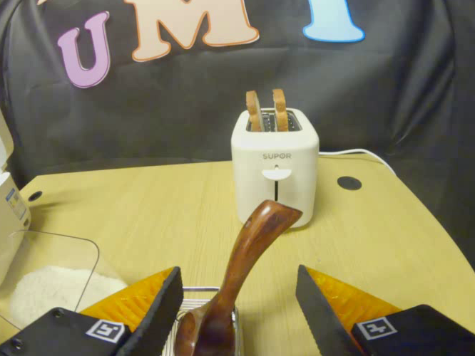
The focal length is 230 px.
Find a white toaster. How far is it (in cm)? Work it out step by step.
Location: (274, 156)
Edge pixels: (232, 167), (316, 167)
Size in pixels = 316 - 232 = 84 px
Real size ≈ 11.3 cm
Distance from the camera = focal length · real size / size in pixels = 230 · 11.3 / 84 = 30.9 cm
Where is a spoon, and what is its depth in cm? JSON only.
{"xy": [204, 337], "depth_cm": 11.6}
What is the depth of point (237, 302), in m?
0.248
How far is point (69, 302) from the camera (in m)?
0.200
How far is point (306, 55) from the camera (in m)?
0.493
